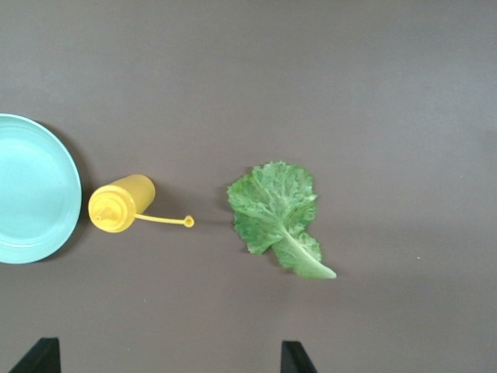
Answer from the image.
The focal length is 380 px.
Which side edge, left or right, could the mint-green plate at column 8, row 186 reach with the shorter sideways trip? left
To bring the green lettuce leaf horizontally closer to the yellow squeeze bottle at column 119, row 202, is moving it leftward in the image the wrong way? no
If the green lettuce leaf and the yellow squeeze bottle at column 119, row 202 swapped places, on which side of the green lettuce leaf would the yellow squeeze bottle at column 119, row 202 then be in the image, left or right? right
